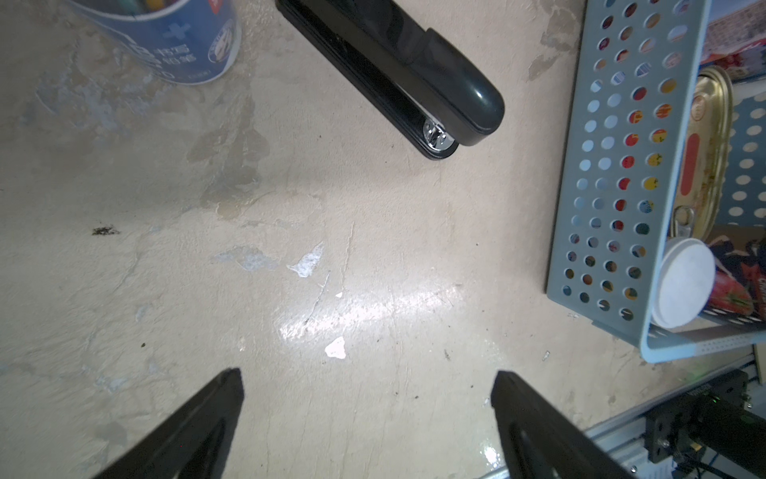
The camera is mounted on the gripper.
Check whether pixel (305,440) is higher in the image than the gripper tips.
no
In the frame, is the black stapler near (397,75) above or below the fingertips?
above
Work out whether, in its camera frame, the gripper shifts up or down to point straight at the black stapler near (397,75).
up
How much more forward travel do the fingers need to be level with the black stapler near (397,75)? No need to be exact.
around 5 inches
